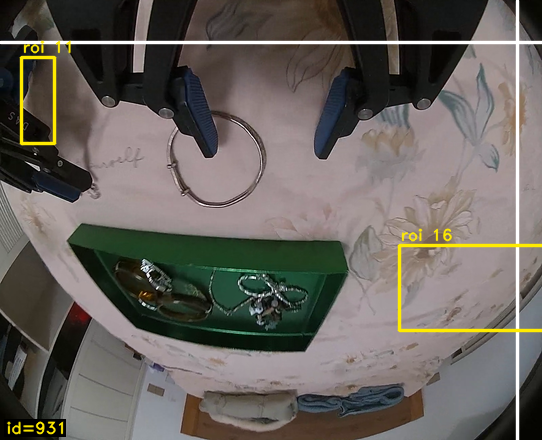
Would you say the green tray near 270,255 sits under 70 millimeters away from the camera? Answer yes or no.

no

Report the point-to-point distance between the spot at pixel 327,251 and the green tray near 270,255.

45 millimeters

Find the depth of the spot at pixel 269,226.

163 millimeters

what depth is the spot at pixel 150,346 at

473 millimeters

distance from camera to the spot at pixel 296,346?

274 millimeters

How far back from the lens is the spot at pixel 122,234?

169 millimeters

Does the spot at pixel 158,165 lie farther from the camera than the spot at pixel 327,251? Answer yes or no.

no

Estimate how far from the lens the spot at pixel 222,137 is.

125 millimeters

